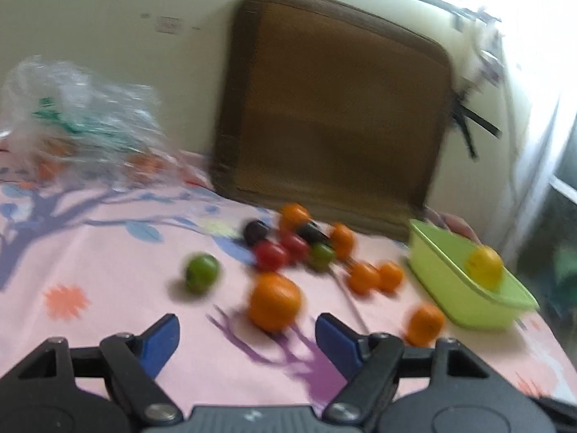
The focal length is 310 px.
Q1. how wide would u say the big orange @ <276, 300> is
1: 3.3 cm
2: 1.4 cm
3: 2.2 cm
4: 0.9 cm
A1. 1: 3.3 cm

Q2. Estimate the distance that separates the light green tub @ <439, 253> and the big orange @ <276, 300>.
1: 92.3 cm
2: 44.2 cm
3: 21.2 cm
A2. 3: 21.2 cm

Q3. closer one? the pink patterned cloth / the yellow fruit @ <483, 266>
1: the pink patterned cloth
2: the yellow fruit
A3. 1: the pink patterned cloth

